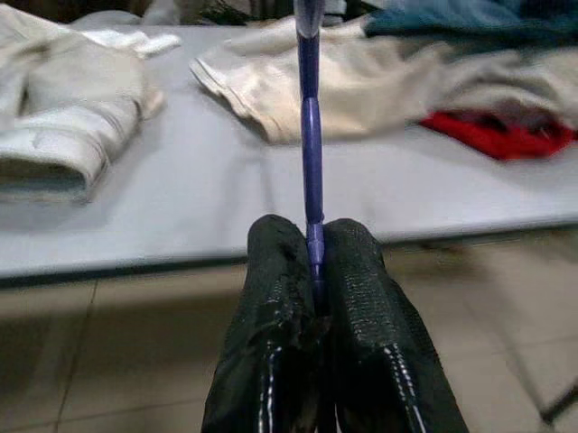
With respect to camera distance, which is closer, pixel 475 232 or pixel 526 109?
pixel 475 232

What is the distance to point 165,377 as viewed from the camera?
87.8cm

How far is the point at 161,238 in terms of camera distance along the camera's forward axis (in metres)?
0.234

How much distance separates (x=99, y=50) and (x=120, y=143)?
4.80 inches

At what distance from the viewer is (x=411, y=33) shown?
1.306 ft

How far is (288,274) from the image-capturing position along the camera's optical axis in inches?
2.76

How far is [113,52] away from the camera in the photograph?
0.370 meters

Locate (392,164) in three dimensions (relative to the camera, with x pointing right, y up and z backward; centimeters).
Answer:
(9.3, 4.4, -33.0)

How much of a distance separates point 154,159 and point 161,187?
0.044 metres

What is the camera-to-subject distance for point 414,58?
0.389m

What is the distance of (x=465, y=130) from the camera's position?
37.6 centimetres

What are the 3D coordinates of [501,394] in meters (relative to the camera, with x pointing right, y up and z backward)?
(0.512, -0.434, -0.887)

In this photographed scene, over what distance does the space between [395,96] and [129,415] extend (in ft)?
2.796

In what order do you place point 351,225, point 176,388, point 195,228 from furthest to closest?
point 176,388
point 195,228
point 351,225

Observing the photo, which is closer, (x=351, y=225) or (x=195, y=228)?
(x=351, y=225)

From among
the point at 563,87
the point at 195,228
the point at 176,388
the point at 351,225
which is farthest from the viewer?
the point at 176,388

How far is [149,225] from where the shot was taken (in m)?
0.243

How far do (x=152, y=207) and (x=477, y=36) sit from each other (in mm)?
355

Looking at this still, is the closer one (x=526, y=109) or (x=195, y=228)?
(x=195, y=228)

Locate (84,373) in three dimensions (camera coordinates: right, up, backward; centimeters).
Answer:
(-48.5, -37.7, -87.4)

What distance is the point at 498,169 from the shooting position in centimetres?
33.7

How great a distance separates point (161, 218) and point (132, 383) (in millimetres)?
783

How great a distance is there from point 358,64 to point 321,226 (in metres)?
0.360
